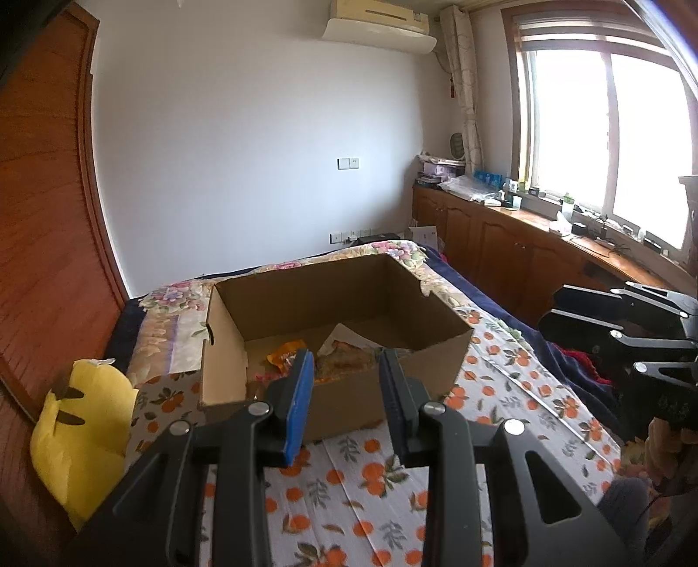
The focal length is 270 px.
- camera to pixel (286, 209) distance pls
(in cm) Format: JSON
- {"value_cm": 192.6}
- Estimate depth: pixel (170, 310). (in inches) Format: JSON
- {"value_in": 36.3}
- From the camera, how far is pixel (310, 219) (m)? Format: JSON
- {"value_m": 2.035}
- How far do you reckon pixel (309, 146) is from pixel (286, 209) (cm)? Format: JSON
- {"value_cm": 50.8}
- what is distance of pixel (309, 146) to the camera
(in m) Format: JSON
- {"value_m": 1.748}
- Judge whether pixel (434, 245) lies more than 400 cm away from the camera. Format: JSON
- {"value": false}
